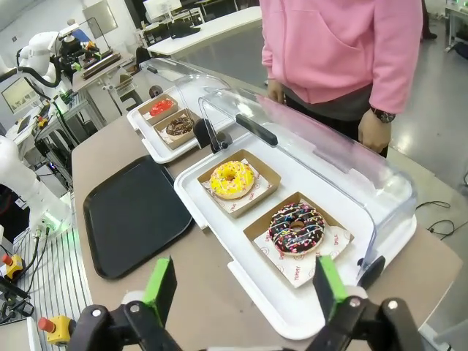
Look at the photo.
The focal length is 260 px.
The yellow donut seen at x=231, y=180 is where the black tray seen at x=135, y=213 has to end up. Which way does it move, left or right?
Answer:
right
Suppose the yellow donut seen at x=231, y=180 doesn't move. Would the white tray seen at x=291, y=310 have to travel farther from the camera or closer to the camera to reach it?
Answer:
farther
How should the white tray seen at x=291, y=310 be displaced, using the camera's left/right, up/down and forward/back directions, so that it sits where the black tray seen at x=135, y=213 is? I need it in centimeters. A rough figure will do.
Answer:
33cm left, 12cm up and 25cm forward
